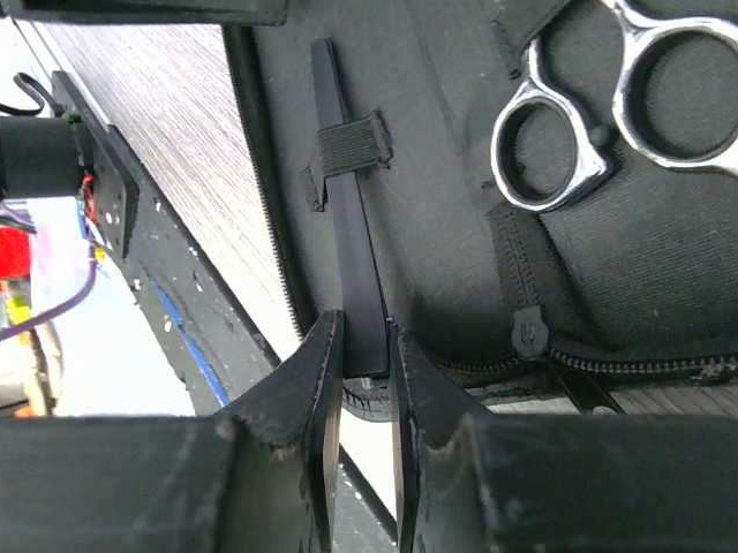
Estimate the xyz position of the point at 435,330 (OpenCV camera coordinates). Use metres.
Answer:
(0.020, 0.016, 0.152)

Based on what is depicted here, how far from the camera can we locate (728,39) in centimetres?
8.2

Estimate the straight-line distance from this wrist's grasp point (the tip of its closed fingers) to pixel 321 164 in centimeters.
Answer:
5.8

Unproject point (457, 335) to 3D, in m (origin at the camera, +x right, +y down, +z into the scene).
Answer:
(0.026, 0.017, 0.145)

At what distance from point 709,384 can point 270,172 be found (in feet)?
0.523

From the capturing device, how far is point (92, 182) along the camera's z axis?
1.318ft

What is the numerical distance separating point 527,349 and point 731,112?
6.2cm

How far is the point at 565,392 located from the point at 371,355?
5.3 centimetres

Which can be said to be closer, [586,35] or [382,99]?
[586,35]

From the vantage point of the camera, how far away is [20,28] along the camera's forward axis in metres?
0.559

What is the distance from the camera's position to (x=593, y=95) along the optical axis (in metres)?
0.104

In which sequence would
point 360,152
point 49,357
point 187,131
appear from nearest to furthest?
point 360,152 → point 187,131 → point 49,357

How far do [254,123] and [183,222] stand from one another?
13.5 cm

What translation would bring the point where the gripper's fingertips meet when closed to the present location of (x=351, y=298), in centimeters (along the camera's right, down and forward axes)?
(-0.6, -1.1, 0.2)

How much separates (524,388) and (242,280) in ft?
0.559

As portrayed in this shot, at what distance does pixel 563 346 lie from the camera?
0.113 metres

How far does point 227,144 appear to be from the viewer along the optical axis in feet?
0.814

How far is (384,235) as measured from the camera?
0.528 ft

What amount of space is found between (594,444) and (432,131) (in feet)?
0.392

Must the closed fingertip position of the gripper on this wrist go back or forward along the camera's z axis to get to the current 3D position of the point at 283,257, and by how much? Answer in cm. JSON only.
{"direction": "forward", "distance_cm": 4.2}

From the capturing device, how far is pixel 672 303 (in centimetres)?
9.8

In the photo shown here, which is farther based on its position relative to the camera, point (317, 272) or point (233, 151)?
point (233, 151)

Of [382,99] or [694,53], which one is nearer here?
[694,53]

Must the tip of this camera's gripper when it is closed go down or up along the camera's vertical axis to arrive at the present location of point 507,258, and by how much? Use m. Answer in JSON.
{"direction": "up", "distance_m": 0.022}

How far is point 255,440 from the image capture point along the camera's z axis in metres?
0.042

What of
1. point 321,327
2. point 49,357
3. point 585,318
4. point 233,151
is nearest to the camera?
point 585,318

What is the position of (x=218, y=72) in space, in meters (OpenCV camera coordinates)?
(-0.073, -0.100, 0.244)
